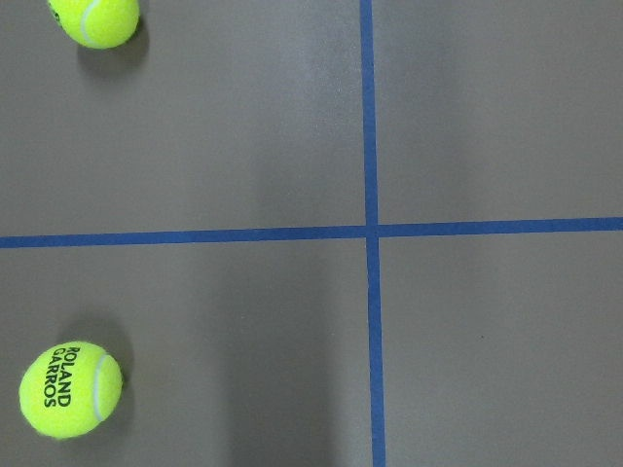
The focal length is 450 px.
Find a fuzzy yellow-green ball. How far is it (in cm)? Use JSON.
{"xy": [70, 389], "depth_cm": 31.4}
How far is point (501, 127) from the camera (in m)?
0.360
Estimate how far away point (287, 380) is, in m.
0.361
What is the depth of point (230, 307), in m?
0.371
